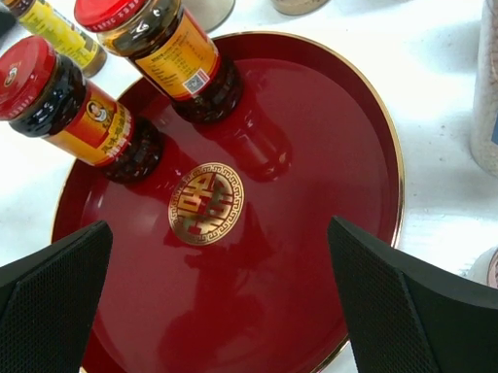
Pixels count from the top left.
The round dark red plate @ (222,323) lies roughly 14.1 centimetres from the fingertips.
